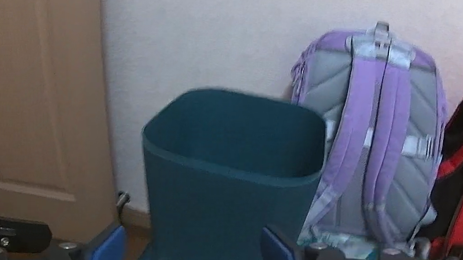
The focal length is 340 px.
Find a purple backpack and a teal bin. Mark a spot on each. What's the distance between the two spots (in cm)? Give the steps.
Purple backpack: at (377, 89), depth: about 57.9 cm
Teal bin: at (213, 184), depth: about 34.6 cm
Offset across the image: about 36.4 cm
Depth offset = 57.9 - 34.6 = 23.3 cm
Distance = sqrt(offset across the image^2 + depth offset^2) = sqrt(36.4^2 + 23.3^2) = 43.2 cm
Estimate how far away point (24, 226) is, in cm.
15.4
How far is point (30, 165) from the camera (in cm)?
93.6
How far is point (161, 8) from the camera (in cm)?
77.1
